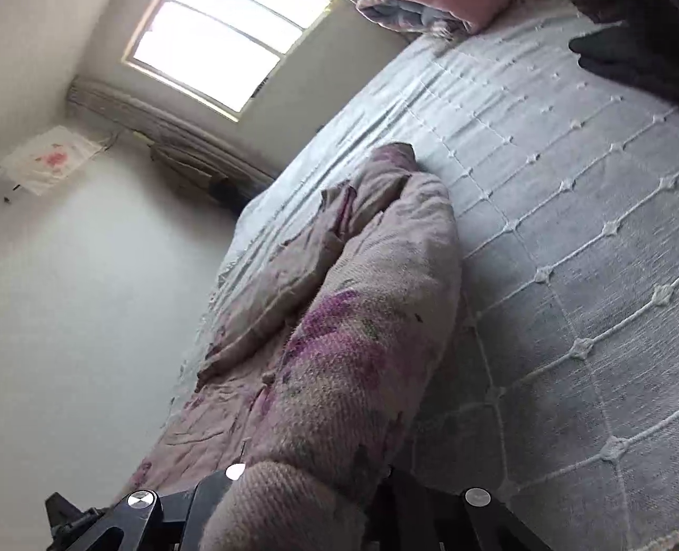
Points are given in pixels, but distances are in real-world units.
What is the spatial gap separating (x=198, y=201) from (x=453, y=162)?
2.678 metres

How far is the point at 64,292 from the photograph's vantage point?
4.562 feet

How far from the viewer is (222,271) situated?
1.396 m

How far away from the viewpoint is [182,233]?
233.4cm

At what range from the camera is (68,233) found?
157.4 centimetres

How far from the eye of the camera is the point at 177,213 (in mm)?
2391

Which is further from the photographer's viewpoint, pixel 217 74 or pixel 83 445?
pixel 217 74

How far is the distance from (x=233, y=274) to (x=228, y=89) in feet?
7.064

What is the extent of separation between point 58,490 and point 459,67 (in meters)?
2.197

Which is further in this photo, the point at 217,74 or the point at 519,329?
the point at 217,74

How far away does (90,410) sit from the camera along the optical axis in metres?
1.186

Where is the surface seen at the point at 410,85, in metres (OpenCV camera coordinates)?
(0.222, -0.576, 0.833)

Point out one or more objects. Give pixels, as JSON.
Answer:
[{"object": "window", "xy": [229, 44]}]

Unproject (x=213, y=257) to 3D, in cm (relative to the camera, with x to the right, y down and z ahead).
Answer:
(-98.9, -15.9, 243.0)

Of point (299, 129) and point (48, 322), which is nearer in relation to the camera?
point (48, 322)

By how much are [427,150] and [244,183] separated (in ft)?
7.968

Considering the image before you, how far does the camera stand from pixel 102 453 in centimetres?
110.4

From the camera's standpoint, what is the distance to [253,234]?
1.332 m
